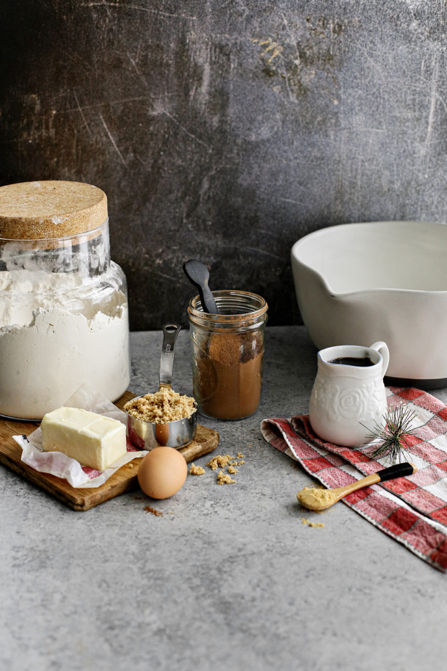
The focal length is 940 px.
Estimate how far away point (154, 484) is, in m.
0.855
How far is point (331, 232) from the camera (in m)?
1.171
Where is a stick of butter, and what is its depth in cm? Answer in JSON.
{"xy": [84, 436], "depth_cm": 87.0}
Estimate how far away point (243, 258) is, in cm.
121.6
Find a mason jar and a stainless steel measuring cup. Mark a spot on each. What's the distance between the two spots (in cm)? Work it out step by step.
Mason jar: at (228, 354), depth ≈ 97.8 cm
Stainless steel measuring cup: at (167, 429), depth ≈ 91.1 cm
Gap across the image ≈ 9.2 cm
Depth gap = 97.8 − 91.1 = 6.7 cm
Total distance = √(gap across the image² + depth gap²) = √(9.2² + 6.7²) = 11.4 cm
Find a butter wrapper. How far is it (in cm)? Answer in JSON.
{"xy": [67, 463], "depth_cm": 87.7}
